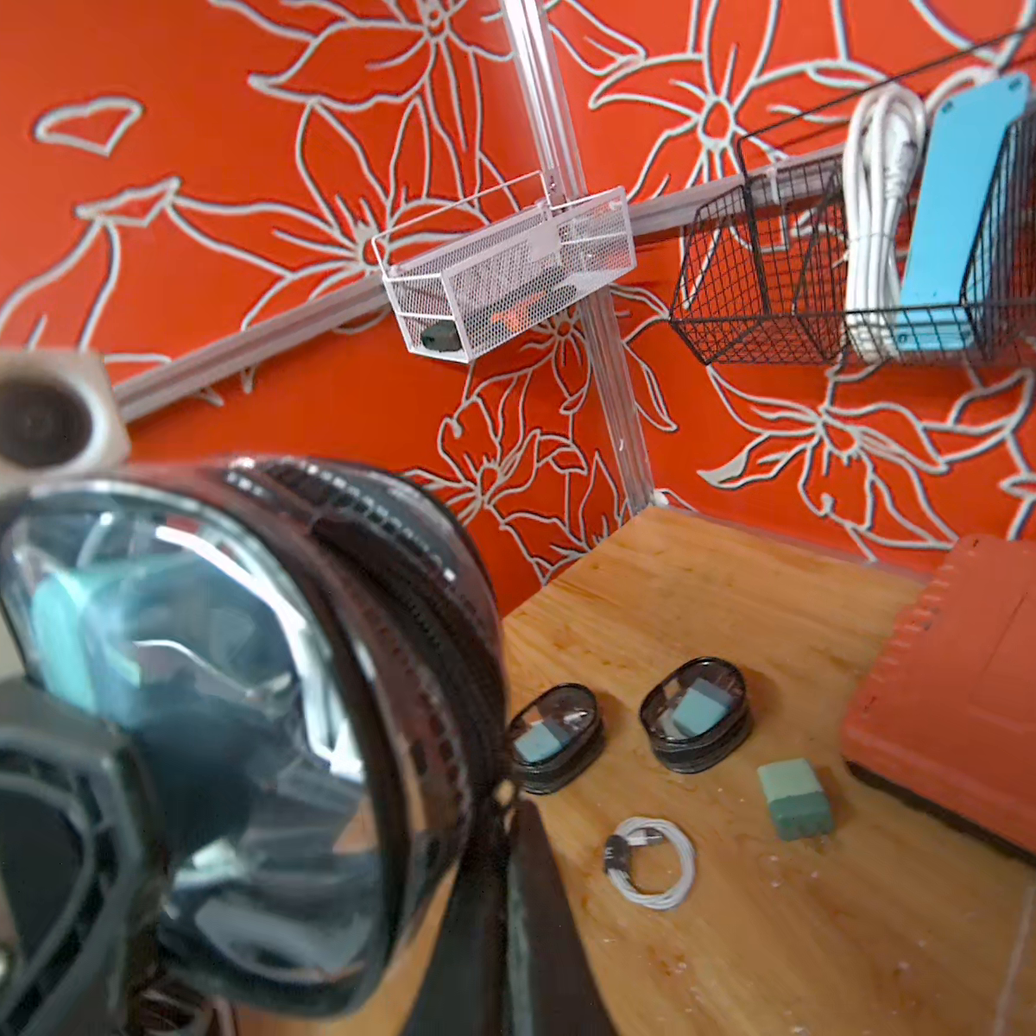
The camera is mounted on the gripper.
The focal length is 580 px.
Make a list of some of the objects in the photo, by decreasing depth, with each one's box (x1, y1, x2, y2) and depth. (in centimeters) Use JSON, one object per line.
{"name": "white metal basket", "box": [372, 174, 636, 363], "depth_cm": 55.2}
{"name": "coiled white cable", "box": [607, 817, 696, 911], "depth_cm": 47.7}
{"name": "green sponge block", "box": [758, 759, 834, 840], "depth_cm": 42.7}
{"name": "coiled white cable", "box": [843, 67, 996, 362], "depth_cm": 40.5}
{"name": "light blue box", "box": [895, 73, 1032, 351], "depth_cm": 37.2}

